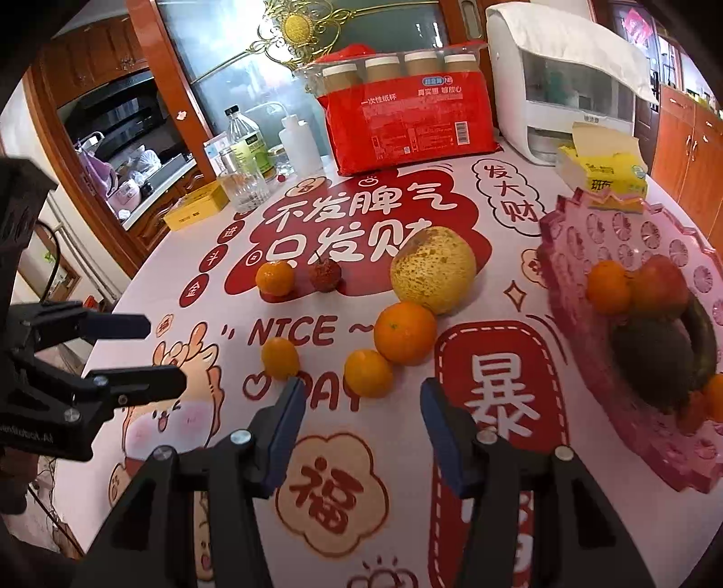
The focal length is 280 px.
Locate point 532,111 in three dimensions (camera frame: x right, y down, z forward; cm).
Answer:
(25.0, -29.4, 26.8)

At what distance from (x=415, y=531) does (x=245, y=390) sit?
17.9cm

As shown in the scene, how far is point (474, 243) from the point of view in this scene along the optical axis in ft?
0.871

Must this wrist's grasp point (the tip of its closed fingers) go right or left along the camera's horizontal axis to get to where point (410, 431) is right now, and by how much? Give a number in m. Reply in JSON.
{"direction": "right", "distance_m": 0.031}

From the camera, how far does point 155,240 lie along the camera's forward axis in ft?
3.741

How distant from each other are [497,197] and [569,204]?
0.480ft

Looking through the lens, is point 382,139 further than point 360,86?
Yes

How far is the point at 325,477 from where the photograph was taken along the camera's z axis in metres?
0.164

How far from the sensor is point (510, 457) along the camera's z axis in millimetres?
65

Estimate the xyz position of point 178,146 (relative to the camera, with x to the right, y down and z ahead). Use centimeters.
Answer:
(-131.9, -118.6, 139.3)

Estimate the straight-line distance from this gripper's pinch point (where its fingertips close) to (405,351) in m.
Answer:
0.059

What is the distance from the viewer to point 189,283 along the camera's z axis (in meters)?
0.365

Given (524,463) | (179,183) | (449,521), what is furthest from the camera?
(179,183)

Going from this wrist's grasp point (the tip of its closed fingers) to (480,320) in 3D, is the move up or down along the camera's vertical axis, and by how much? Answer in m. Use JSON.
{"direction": "up", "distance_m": 0.030}

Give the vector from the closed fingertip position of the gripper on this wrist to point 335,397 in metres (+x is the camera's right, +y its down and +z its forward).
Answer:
(-0.021, 0.028, 0.072)

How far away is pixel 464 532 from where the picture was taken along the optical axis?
0.392 ft

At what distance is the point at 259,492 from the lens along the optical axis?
0.207 ft

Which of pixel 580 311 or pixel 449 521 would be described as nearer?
pixel 449 521

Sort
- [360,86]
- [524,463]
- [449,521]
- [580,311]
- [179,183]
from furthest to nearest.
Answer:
1. [179,183]
2. [360,86]
3. [580,311]
4. [449,521]
5. [524,463]

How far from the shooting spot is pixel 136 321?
0.150m

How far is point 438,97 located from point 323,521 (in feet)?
1.719

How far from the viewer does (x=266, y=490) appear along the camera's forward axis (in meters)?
0.063

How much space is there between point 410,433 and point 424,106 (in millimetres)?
436

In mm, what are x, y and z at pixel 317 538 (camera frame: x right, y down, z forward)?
(-29, 150, 136)

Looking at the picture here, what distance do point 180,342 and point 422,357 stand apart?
28.5cm

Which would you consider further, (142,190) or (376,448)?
(142,190)

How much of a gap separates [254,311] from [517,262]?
27.6 centimetres
